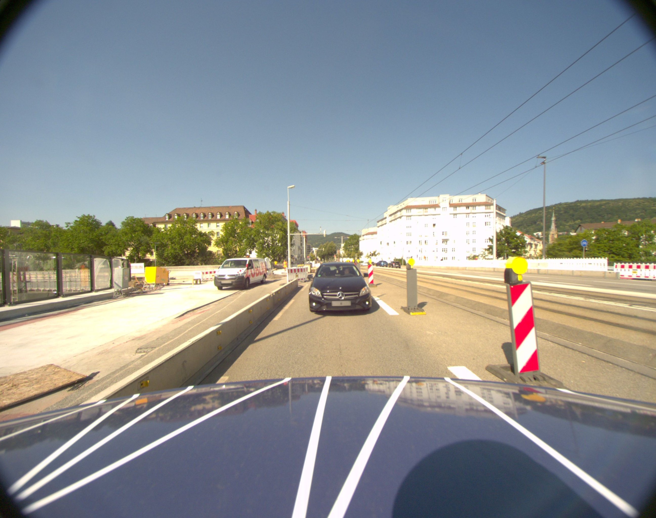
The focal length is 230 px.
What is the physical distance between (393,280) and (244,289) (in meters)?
9.28

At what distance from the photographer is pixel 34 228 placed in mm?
71114

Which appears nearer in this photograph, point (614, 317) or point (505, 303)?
point (614, 317)

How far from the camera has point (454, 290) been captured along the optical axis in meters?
9.89

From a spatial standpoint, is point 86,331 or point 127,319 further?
point 127,319

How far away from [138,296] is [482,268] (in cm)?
3513

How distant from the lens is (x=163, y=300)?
36.6 feet

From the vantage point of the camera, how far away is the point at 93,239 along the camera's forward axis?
67426mm

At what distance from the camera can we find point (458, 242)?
77130mm

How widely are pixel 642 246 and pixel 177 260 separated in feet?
371

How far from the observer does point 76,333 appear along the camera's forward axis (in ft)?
19.4

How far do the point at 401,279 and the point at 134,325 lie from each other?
13625 mm

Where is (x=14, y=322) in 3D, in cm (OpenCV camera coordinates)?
(-944, 183, 691)

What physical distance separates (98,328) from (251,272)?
8833 mm

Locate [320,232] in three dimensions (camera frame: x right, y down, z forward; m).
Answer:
(-1.20, -4.16, 32.44)

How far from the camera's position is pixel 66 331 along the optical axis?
19.9ft

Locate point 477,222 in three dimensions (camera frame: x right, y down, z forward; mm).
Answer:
(48861, -12918, 75861)

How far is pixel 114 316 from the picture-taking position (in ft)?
25.6

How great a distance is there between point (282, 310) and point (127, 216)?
3420 inches

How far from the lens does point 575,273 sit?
1844 cm

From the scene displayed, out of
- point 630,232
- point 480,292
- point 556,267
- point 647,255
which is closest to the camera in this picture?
point 480,292

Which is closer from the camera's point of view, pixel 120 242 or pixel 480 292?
pixel 480 292

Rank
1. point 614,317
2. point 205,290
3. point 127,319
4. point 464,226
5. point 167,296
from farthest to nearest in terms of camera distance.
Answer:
point 464,226 → point 205,290 → point 167,296 → point 127,319 → point 614,317
